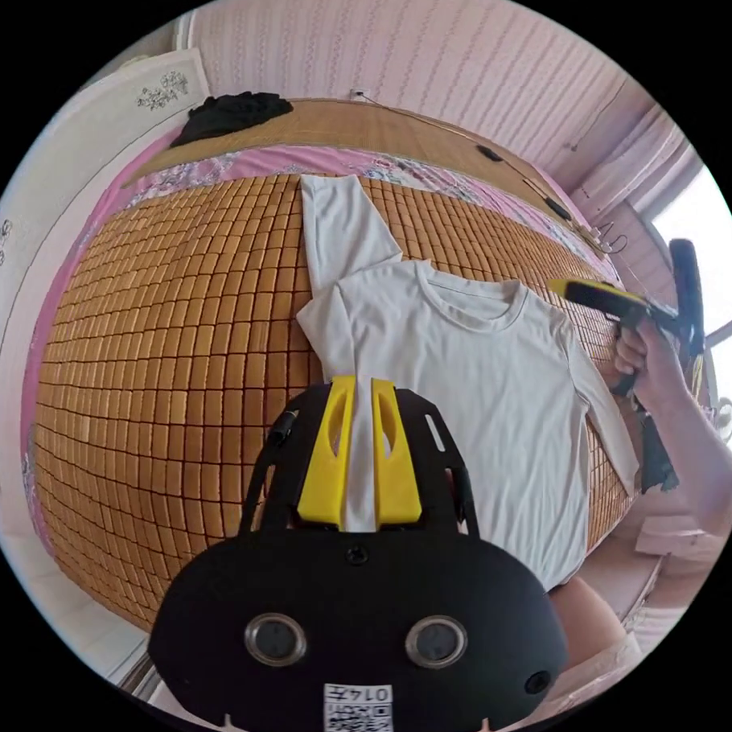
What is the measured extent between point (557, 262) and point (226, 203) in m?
0.972

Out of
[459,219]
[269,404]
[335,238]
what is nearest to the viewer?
[269,404]

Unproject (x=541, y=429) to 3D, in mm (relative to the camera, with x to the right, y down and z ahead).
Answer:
(330, 115, 338)

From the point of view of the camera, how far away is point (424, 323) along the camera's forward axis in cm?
34.5

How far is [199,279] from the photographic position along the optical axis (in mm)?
321

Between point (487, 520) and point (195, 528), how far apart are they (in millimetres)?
443

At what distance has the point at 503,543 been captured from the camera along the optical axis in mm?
273

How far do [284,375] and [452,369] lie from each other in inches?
9.52

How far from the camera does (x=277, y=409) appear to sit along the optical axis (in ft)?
0.904

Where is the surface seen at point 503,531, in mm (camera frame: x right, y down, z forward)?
(237, 280, 280)

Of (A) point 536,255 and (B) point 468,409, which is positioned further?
(A) point 536,255

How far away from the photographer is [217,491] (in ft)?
0.772

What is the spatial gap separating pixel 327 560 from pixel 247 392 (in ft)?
0.937

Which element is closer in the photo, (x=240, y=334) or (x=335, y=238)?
(x=240, y=334)

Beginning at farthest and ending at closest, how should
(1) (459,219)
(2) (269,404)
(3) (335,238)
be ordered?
(1) (459,219), (3) (335,238), (2) (269,404)

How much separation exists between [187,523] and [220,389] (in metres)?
0.205

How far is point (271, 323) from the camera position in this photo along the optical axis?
0.319m

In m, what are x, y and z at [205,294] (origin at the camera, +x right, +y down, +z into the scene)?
(-0.270, -0.124, 0.316)

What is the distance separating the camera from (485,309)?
379 mm

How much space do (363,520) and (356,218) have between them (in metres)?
0.520

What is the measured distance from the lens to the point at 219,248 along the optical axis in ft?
1.131

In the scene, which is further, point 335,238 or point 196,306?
point 335,238

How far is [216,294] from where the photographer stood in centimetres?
31.8
